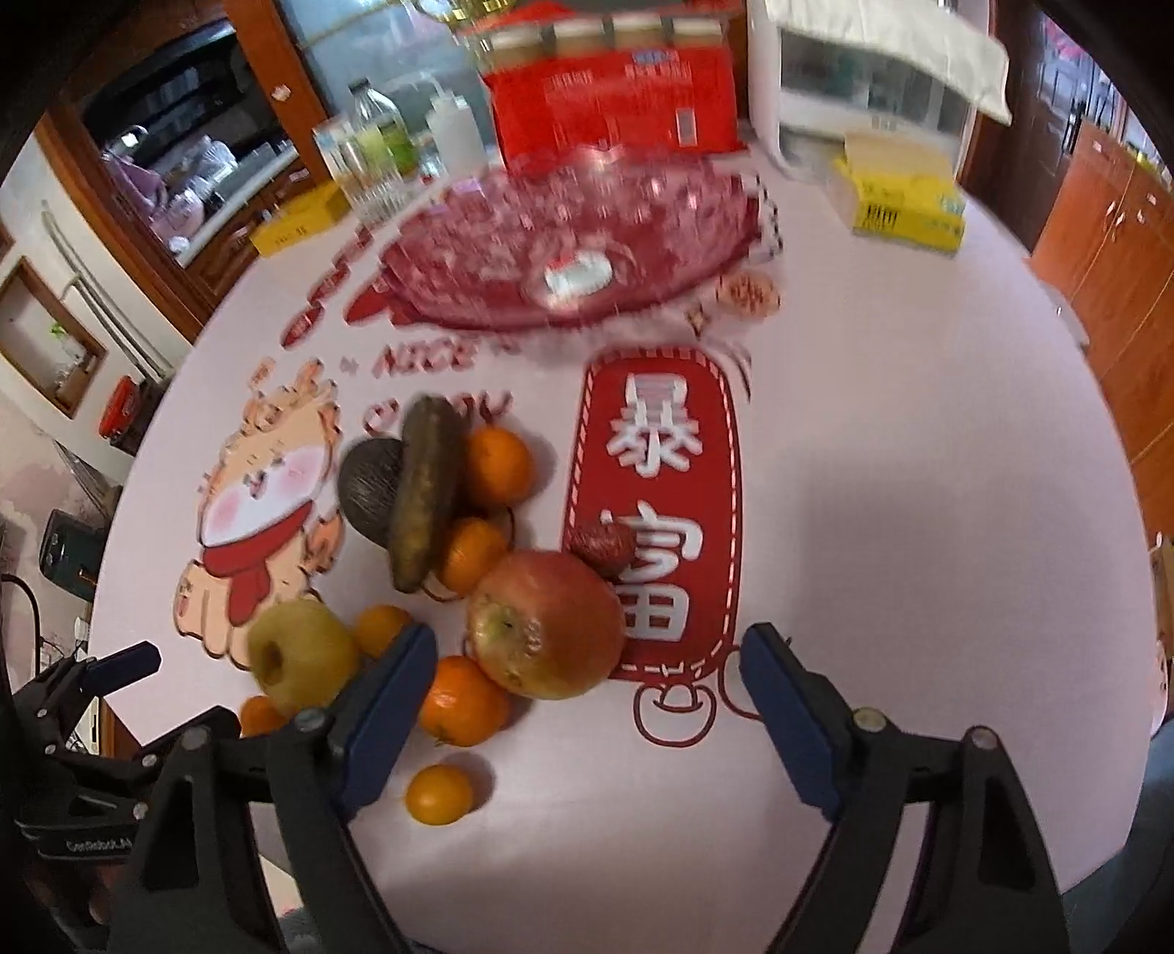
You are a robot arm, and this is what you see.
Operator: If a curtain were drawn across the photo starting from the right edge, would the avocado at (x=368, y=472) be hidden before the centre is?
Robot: no
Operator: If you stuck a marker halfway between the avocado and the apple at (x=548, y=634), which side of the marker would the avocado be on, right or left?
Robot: left
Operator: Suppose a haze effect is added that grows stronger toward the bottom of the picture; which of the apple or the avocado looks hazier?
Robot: the apple
